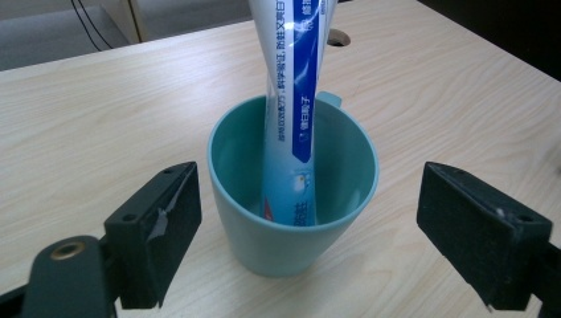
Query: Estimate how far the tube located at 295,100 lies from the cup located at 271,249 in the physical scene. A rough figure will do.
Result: distance from the cup located at 271,249 to the tube located at 295,100 is roughly 7 cm
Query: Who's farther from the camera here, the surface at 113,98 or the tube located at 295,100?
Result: Of the two, the surface at 113,98 and the tube located at 295,100, the farther is the surface at 113,98.
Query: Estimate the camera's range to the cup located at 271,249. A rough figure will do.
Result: The estimated depth of the cup located at 271,249 from the camera is 14 cm.
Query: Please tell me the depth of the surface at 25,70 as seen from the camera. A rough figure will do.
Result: The scene depth at the surface at 25,70 is 30 cm.
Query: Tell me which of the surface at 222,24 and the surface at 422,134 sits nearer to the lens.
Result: Of the surface at 222,24 and the surface at 422,134, the lower depth value goes to the surface at 422,134.
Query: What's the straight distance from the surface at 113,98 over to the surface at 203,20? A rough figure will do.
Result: A straight line from the surface at 113,98 to the surface at 203,20 would be 160 cm long.
